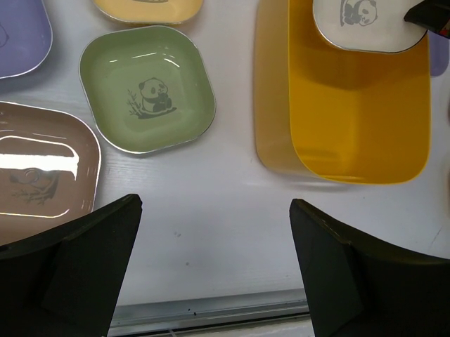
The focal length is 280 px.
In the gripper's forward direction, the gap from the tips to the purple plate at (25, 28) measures 23.1 cm.
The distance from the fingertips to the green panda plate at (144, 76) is 26.1 cm.
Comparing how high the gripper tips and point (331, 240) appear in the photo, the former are higher.
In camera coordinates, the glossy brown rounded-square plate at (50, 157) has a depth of 30.9 cm.
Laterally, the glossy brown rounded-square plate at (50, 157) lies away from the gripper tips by 19.1 cm left.
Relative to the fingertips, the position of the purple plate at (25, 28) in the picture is higher.
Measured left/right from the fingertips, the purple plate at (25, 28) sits 21.7 cm left.
